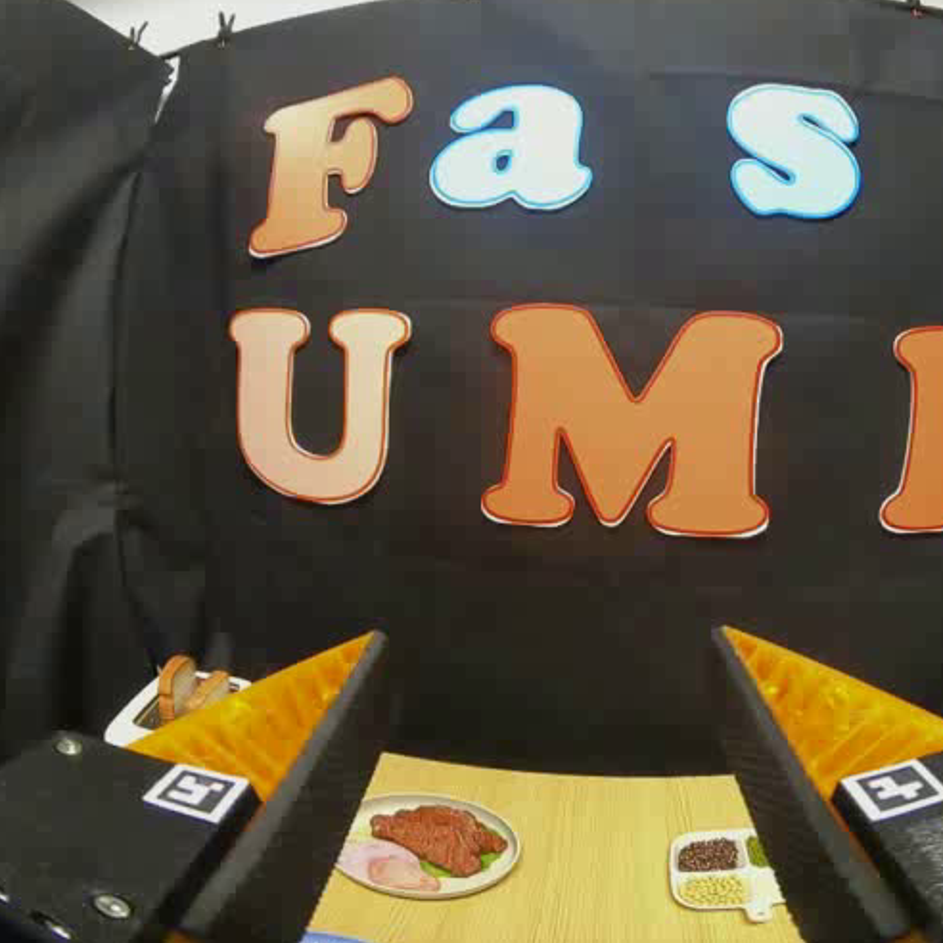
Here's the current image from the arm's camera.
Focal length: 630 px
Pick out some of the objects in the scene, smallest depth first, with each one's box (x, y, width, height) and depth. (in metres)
- red cooked meat: [372, 805, 134, 73]; 0.447 m
- orange letter: [481, 305, 301, 234]; 0.725 m
- blue letter: [728, 84, 133, 134]; 0.737 m
- blue letter: [429, 84, 163, 127]; 0.800 m
- orange letter: [230, 309, 182, 195]; 0.834 m
- orange letter: [249, 77, 163, 182]; 0.853 m

